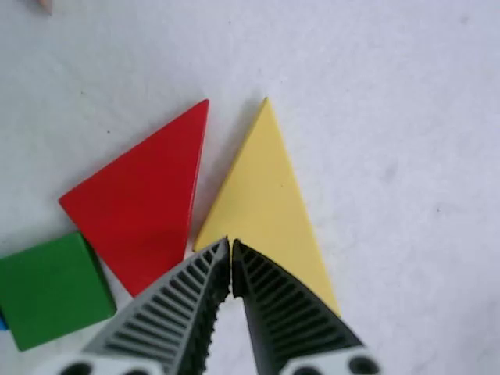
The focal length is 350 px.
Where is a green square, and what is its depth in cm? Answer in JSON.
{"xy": [51, 288], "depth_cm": 12.2}
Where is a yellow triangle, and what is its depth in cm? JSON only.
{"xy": [266, 194], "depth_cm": 13.3}
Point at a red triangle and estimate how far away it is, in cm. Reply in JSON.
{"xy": [144, 212], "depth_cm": 12.8}
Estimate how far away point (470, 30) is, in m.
0.146
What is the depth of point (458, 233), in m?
0.152
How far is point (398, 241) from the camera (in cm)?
14.9
